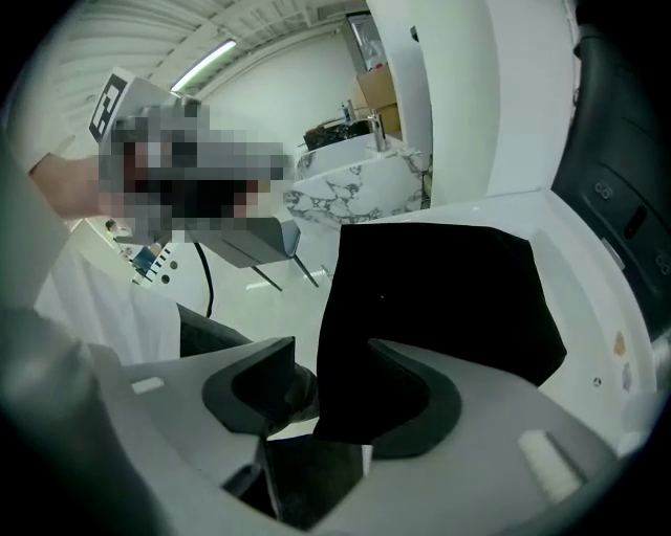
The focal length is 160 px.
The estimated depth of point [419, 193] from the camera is 18.7 inches.
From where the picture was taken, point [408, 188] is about 18.3 inches away.
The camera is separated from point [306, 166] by 30.8 inches.
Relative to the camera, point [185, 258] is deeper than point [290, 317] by 18.9 inches.
